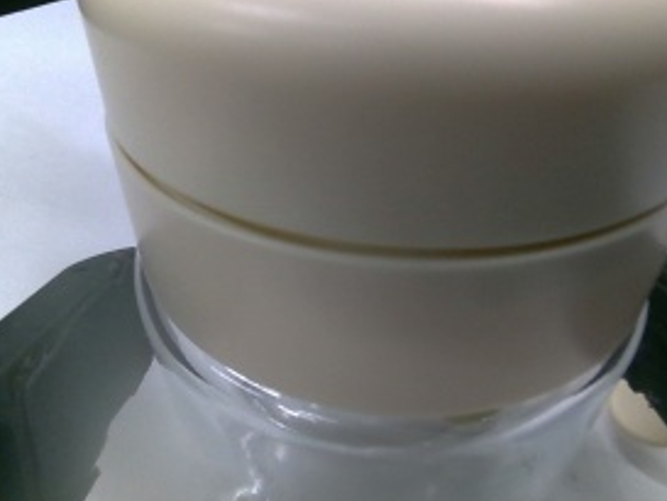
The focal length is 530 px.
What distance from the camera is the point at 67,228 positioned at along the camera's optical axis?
0.196 m

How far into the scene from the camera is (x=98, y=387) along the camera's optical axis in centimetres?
7.6

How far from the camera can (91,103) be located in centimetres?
27.1

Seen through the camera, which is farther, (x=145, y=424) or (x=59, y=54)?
(x=59, y=54)

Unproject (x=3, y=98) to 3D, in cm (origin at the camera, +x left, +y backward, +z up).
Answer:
(17.4, -27.6, 8.0)

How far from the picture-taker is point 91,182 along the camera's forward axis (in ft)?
0.717

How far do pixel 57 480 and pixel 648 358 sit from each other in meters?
0.087

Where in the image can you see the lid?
[401, 191]

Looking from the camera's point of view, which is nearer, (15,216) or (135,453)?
(135,453)

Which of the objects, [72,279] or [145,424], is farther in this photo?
[145,424]

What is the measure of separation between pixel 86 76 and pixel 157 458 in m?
0.243

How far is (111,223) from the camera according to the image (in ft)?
0.651

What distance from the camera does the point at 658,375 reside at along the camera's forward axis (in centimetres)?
8.2

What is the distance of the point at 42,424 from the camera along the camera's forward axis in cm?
6.2

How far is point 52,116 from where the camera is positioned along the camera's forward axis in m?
0.262

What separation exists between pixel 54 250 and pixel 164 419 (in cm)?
8.6

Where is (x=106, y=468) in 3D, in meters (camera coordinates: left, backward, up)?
(0.055, -0.128, -0.052)

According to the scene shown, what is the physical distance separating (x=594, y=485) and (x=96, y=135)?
0.779 feet
